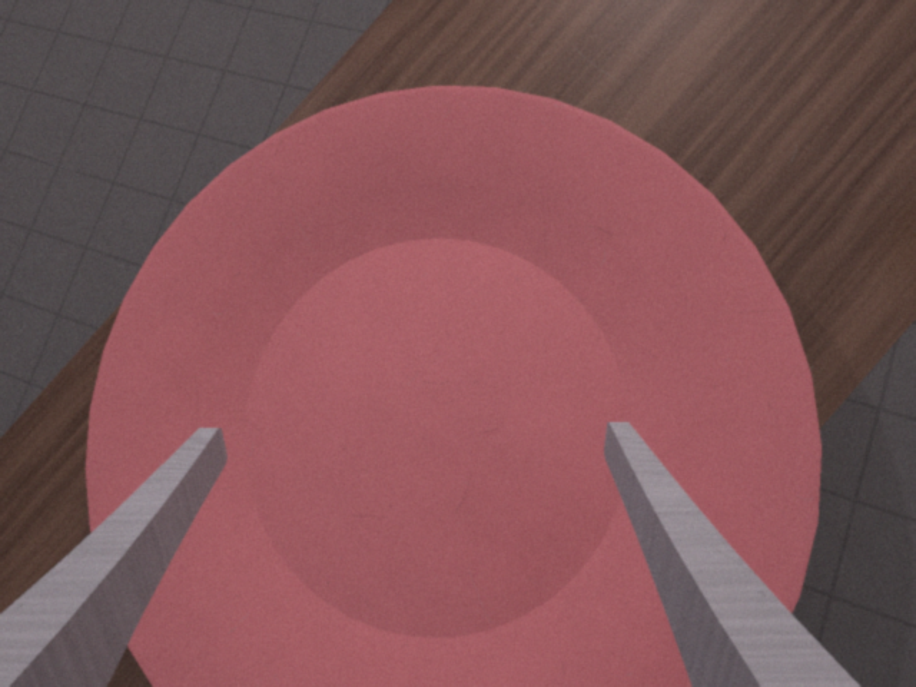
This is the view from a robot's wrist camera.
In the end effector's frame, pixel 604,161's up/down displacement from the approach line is 6 cm up.
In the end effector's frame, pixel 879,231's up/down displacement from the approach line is 4 cm up.
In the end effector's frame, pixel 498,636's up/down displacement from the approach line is 9 cm down.
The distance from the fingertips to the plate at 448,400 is 7 cm.
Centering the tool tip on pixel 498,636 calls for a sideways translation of 3 cm to the right.
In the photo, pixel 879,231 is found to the right of the gripper.
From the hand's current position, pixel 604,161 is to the right.
